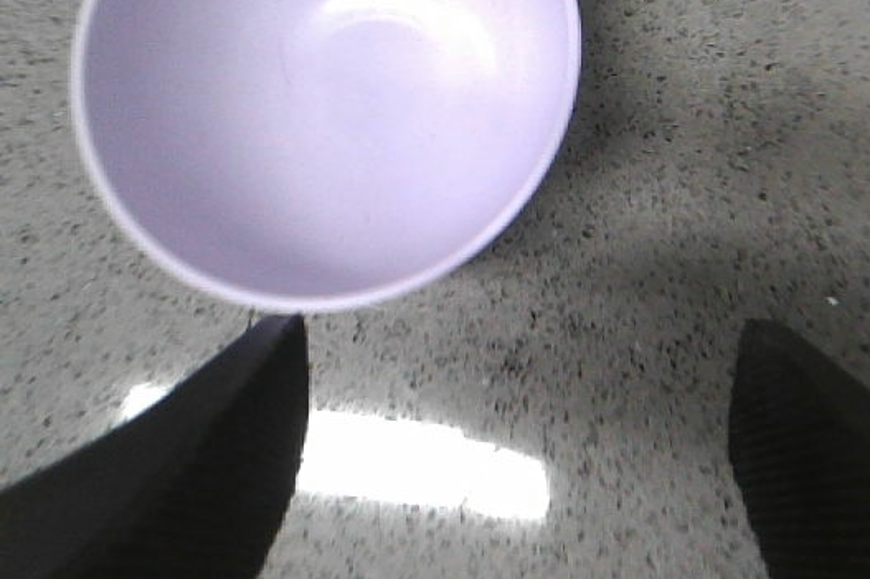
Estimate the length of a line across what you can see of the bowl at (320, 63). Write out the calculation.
Real span: about 13.5 cm
Edge pixels: (73, 63), (578, 63)
Span in pixels = 578 - 73 = 505 px
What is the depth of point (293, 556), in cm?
25.0
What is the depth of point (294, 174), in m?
0.26
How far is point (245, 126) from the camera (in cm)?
26.3
